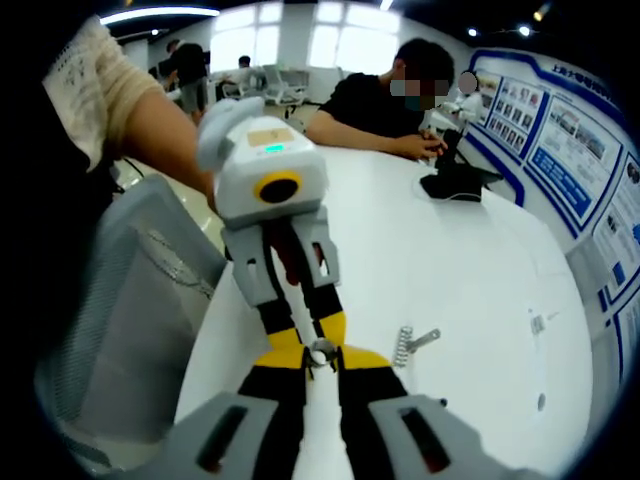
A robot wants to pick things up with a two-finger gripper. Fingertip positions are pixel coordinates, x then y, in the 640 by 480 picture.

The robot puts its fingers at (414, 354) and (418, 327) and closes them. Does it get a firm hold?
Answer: Yes

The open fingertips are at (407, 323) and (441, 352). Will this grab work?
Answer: Yes

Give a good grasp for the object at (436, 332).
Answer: [[416, 330], [425, 355]]

